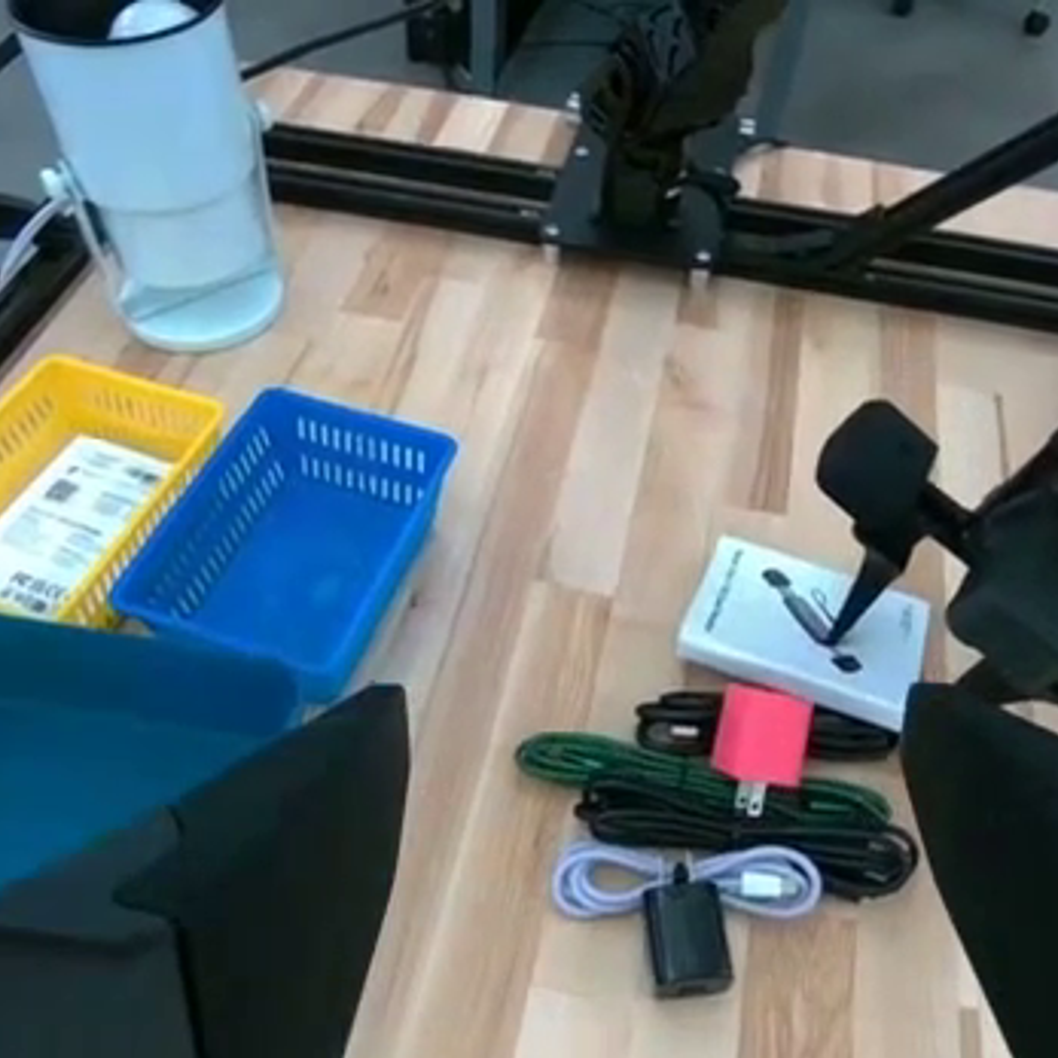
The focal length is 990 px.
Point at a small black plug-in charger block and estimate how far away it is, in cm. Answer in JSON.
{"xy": [681, 904], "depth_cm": 40.0}
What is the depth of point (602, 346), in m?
0.654
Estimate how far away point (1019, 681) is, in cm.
38.8
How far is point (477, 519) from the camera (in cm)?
55.7
